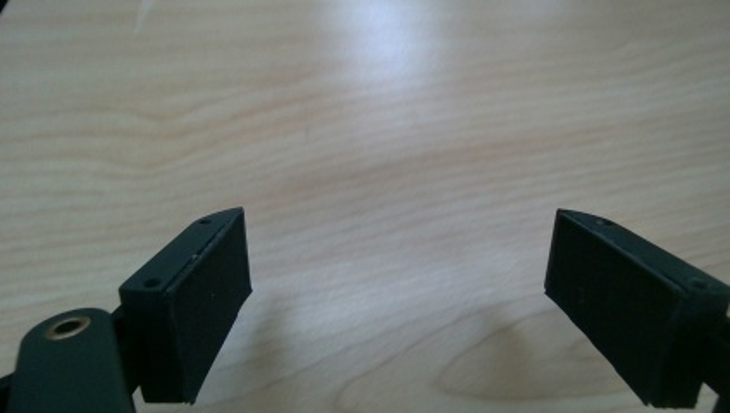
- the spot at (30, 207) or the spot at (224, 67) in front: The spot at (30, 207).
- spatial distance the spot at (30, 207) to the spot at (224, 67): 9.2cm.
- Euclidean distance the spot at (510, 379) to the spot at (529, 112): 10.8cm.
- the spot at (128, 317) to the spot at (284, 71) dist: 13.3cm.
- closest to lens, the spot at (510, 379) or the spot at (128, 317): The spot at (128, 317).
